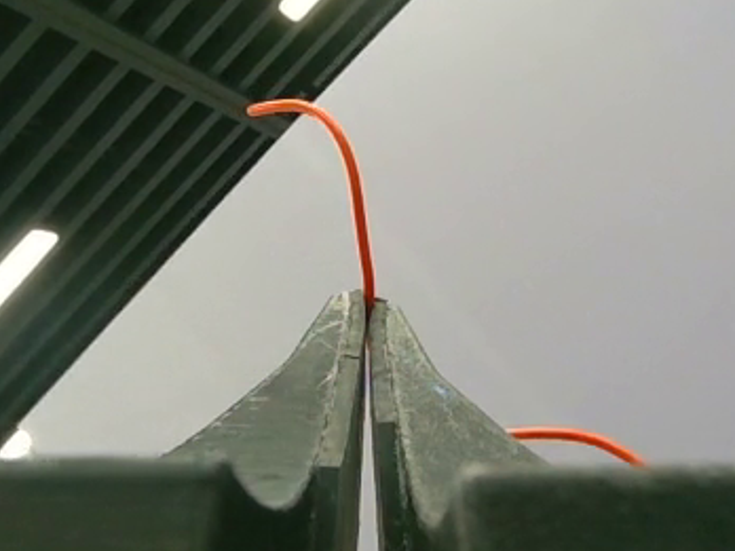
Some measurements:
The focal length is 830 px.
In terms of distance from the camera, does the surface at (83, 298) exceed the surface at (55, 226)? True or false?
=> true
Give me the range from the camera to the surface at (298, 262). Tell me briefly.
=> About 673 mm from the camera.
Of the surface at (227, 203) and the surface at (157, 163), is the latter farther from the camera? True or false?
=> true
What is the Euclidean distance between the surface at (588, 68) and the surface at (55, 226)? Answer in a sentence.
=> That's roughly 1948 mm.
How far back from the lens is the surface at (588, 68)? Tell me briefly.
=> Looks like 595 mm.
